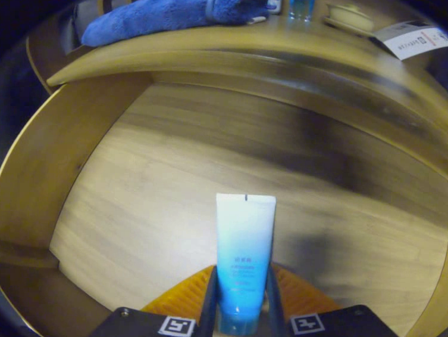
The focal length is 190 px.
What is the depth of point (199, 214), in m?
0.161
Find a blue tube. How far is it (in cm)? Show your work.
Location: (244, 253)
Opposite edges: (216, 265), (270, 265)
Size in the image = 270 − 216 = 54 px
Physical size ≈ 3.6 cm
Depth = focal length × physical size ÷ size in the image = 190 × 3.6 ÷ 54 = 12.7 cm
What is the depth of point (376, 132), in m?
0.176
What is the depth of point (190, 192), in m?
0.166
